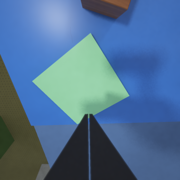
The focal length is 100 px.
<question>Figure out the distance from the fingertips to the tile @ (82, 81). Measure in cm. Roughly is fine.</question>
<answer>Around 8 cm, I'd say.</answer>
